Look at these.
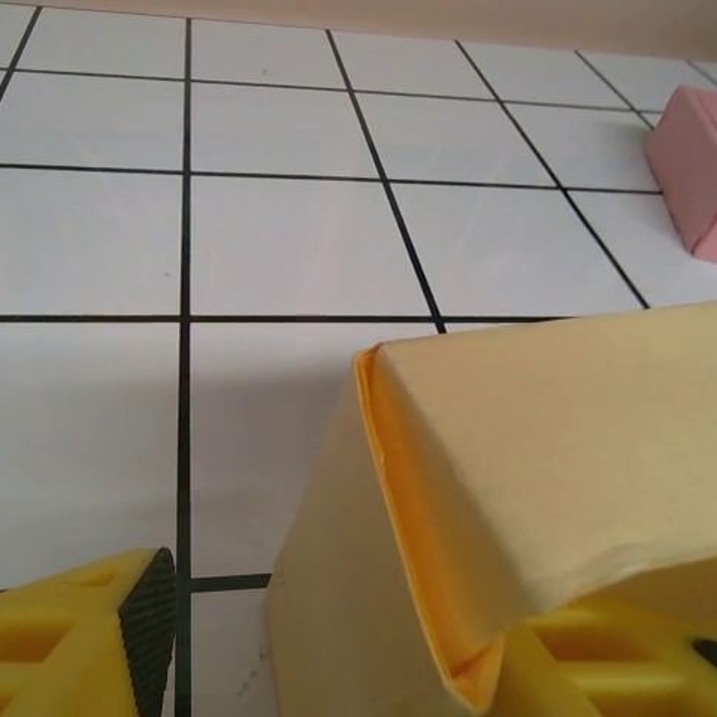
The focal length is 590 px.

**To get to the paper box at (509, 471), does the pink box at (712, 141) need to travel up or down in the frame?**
down

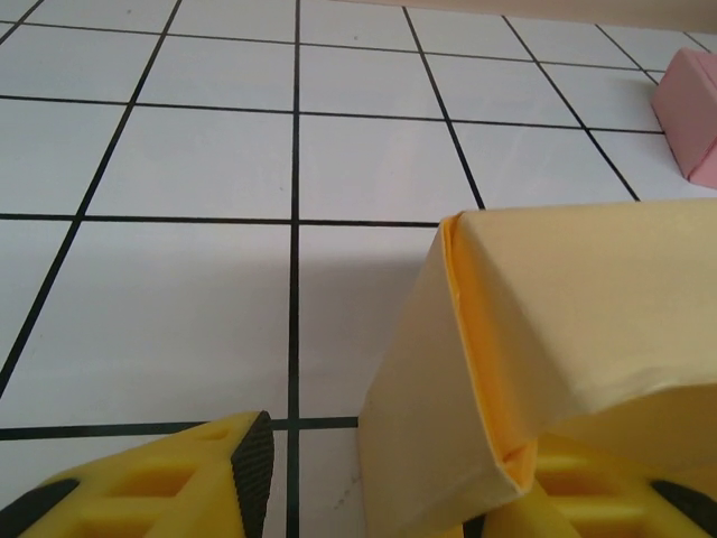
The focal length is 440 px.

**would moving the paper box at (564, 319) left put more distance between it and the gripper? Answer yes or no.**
no

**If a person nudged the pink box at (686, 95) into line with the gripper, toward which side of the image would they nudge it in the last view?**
left

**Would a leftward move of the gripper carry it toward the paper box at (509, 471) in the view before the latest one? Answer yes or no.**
no

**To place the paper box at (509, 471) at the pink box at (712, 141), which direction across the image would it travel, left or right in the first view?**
right

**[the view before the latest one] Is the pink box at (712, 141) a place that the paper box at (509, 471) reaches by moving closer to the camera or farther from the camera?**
farther

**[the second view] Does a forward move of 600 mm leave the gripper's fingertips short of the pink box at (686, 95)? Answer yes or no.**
no

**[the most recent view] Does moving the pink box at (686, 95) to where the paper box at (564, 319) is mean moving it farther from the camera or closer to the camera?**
closer

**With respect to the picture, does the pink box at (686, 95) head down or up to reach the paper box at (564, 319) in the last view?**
down

